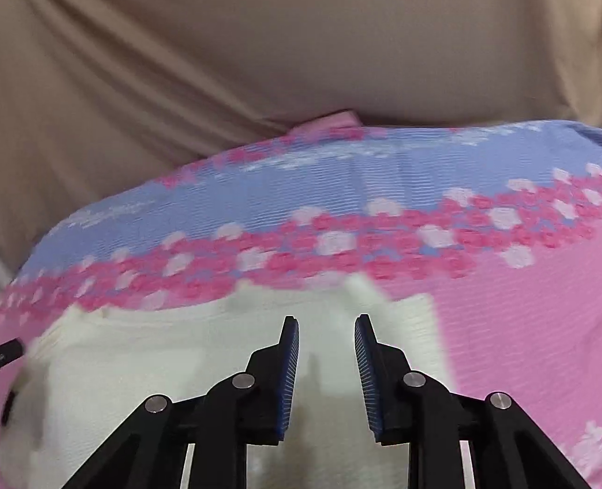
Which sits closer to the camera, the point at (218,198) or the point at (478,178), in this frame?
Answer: The point at (478,178).
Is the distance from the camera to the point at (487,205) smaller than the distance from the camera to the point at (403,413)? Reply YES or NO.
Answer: NO.
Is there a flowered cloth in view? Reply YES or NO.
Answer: YES.
